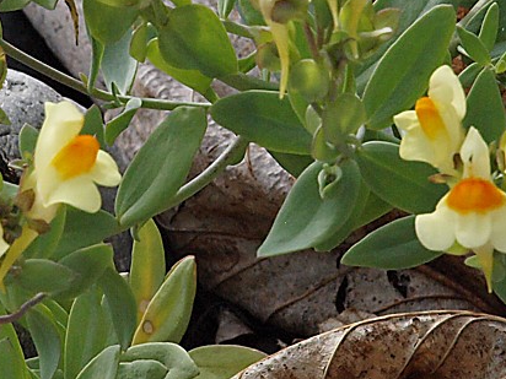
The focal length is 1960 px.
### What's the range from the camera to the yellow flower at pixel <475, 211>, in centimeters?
Around 32.2 centimeters.

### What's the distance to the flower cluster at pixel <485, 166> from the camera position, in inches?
It's roughly 12.7 inches from the lens.

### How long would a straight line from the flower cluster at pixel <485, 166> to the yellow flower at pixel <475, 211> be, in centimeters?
My estimate is 0.8 centimeters.

